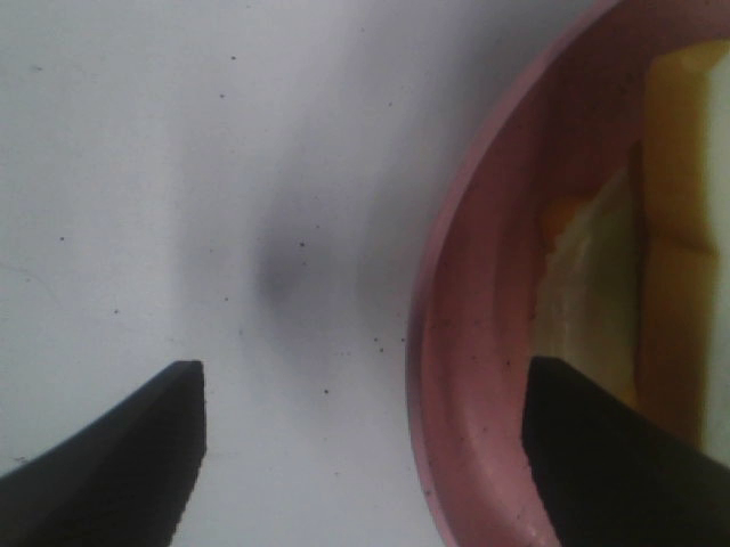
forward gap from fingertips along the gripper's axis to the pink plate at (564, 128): 4.7 cm
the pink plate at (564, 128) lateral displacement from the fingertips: right 5.2 cm
